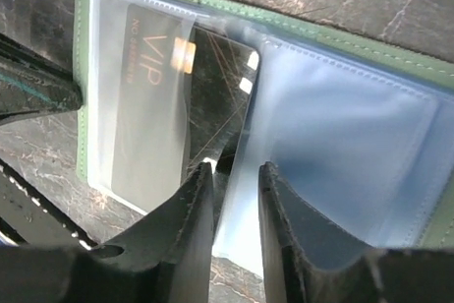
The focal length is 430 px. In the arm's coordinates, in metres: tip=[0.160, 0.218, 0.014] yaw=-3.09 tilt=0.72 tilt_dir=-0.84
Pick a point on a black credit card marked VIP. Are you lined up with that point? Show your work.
Black credit card marked VIP: at (150, 101)
Spot straight below the gripper: (242, 165)
Error right in the picture: about -0.041 m
Error up in the picture: about 0.017 m
Picture right, in the arm's axes = (cos(yaw), sin(yaw)) = (cos(-3.09), sin(-3.09)) = (-0.999, -0.052)
Picture up, in the arm's axes = (-sin(yaw), cos(yaw)) = (0.052, -0.999)
Move = error right * picture right + error up * picture up = -0.041 * (-0.999, -0.052) + 0.017 * (0.052, -0.999) = (0.042, -0.015) m
Goal = tip + move = (0.160, 0.218) + (0.042, -0.015) = (0.202, 0.203) m
Distance to move = sqrt(0.042^2 + (-0.015)^2) = 0.045 m
Lined up (within 0.02 m)? 0.045 >= 0.02, so no
